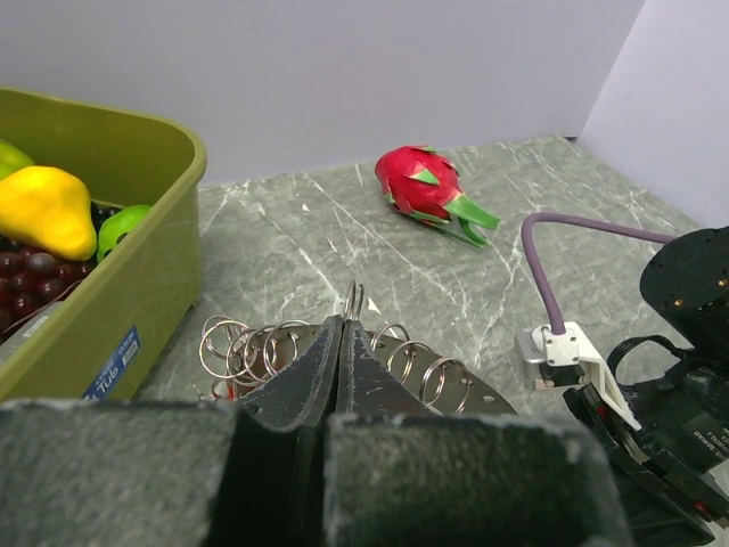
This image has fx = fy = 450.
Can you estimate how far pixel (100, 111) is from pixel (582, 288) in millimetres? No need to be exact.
569 mm

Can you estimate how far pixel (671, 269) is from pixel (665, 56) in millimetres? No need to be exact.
711 mm

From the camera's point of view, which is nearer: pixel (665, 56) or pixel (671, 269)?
pixel (671, 269)

